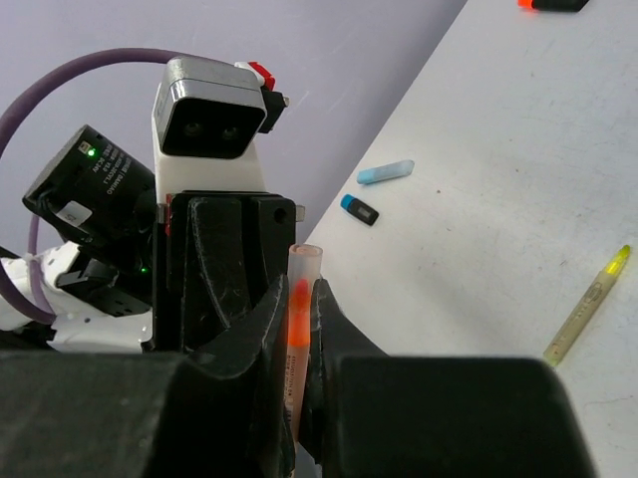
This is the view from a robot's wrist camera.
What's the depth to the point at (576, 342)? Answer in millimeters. 289 millimeters.
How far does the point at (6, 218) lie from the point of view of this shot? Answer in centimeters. 63.5 centimeters.
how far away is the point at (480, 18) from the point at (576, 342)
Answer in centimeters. 53.1 centimeters.
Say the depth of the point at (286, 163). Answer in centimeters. 73.4 centimeters.
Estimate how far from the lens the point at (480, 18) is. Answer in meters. 0.601 meters.
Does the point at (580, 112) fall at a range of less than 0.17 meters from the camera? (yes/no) No.
